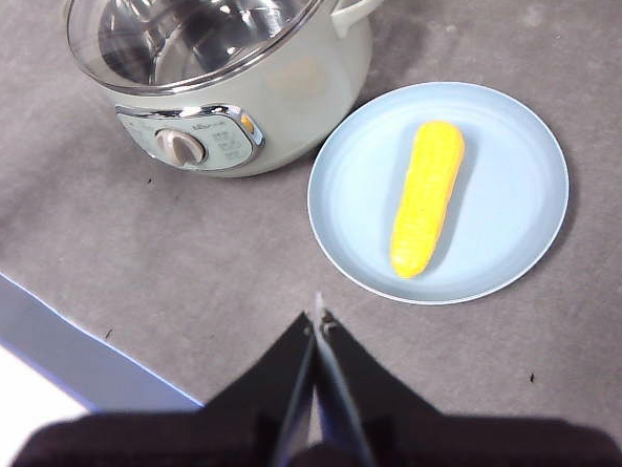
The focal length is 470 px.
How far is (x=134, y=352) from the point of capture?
0.41 meters

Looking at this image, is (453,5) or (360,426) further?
(453,5)

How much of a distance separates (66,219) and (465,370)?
41.4 centimetres

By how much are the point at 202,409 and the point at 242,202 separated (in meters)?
0.38

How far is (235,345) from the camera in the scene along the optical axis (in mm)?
389

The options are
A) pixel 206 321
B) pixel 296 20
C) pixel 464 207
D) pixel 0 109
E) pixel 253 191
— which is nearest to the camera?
pixel 296 20

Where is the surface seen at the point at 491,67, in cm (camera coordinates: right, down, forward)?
(16.6, -15.2, 43.3)

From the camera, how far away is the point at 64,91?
0.59 meters

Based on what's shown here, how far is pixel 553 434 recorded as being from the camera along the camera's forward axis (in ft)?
0.18

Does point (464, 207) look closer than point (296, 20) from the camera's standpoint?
No

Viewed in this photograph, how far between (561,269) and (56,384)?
0.43m

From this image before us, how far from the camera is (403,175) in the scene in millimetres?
406

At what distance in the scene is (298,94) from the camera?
36.7 centimetres

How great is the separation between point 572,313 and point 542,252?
4.7 centimetres

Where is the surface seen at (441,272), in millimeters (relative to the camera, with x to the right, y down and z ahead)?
(100, 30, 364)

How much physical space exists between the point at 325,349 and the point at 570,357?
28.0cm

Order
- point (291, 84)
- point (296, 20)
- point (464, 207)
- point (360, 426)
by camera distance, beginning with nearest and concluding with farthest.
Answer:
point (360, 426)
point (296, 20)
point (291, 84)
point (464, 207)

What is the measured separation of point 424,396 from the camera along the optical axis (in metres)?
0.33

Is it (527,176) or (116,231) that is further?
(116,231)

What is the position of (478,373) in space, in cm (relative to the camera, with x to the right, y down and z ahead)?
(11.7, 9.7, 33.0)

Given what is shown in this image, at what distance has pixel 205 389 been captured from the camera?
0.38m

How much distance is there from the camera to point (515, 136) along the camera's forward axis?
0.39m

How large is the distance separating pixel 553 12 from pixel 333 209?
0.918ft
